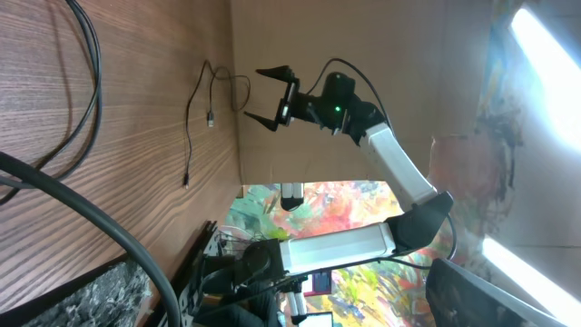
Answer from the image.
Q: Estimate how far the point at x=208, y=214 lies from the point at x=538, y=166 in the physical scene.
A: approximately 275.5 centimeters
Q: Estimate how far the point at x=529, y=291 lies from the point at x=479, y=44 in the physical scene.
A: approximately 181.8 centimeters
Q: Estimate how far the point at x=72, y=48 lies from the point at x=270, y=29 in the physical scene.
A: approximately 70.8 centimeters
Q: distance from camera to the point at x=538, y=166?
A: approximately 233.7 centimeters
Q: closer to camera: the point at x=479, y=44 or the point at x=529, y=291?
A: the point at x=479, y=44
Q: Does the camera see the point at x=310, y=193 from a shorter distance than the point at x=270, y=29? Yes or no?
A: no
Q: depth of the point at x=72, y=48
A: approximately 25.3 centimeters
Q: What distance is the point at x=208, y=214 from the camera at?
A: approximately 63.8 centimeters
